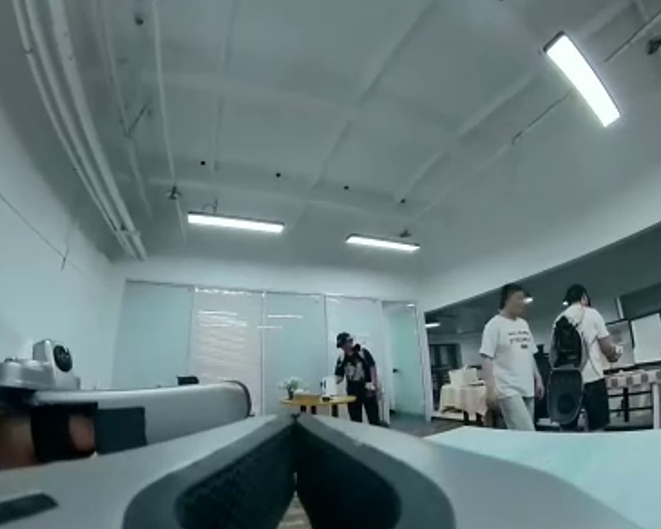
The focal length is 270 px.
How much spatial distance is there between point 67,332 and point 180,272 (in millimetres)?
1934

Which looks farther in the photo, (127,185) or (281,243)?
(281,243)

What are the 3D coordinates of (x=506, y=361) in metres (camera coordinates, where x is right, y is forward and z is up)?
(1.399, 1.925, -0.732)

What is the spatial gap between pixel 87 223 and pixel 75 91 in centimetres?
209.6

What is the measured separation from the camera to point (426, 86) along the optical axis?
264.3 cm

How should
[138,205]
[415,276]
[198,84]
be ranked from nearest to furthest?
[198,84] → [138,205] → [415,276]

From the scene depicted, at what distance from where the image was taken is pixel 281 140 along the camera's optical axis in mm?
3254

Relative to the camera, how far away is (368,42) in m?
2.183

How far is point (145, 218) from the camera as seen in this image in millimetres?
3857

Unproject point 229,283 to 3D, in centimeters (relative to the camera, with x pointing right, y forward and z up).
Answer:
(-161.7, 416.1, -29.5)

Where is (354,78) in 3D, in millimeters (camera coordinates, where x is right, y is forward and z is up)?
(278, 2555, 1898)

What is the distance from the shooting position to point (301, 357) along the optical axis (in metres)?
4.216

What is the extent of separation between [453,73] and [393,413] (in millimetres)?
5513

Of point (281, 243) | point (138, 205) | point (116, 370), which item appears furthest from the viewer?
point (281, 243)

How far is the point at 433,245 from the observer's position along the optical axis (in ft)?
18.046

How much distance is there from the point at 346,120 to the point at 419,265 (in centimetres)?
367.5

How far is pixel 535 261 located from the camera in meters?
3.569

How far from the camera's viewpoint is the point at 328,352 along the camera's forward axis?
174.43 inches

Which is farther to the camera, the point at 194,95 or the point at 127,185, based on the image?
the point at 127,185

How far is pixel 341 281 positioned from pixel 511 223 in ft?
9.850

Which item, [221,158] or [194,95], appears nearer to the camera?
[194,95]

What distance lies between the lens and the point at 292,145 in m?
3.365

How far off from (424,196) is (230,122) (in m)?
3.257
